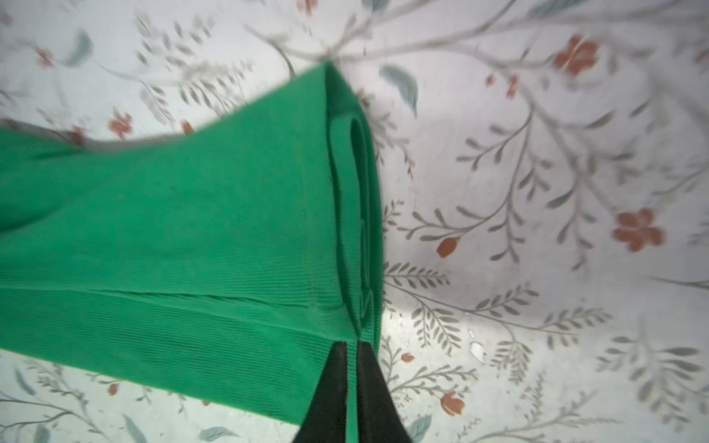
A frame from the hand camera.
sensor-to-pixel (406, 284) distance: 5.1 inches.
pixel (492, 136) depth value: 4.5 inches.
pixel (62, 86)/pixel (151, 193) farther from lens: Pixel (62, 86).
nearer of pixel (221, 102) and pixel (449, 83): Pixel (449, 83).
